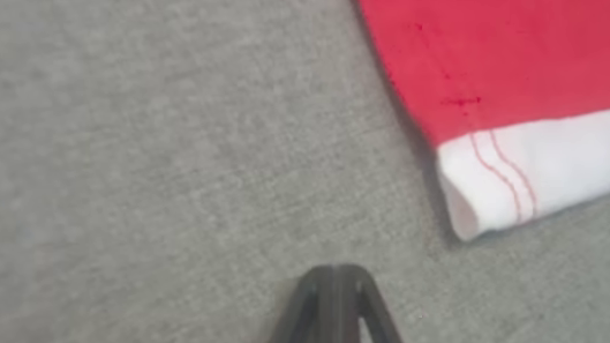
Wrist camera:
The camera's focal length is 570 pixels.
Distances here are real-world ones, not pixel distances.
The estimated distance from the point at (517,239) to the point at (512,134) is 2.4 cm.
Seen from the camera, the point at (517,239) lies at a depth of 12.7 cm.
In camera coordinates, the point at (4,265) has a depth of 8.4 cm.
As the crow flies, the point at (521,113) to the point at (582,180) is 2.2 cm.
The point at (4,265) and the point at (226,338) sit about 3.5 cm from each other.
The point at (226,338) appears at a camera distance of 9.3 cm.
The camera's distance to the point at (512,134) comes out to 12.5 cm.
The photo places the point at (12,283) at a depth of 8.4 cm.
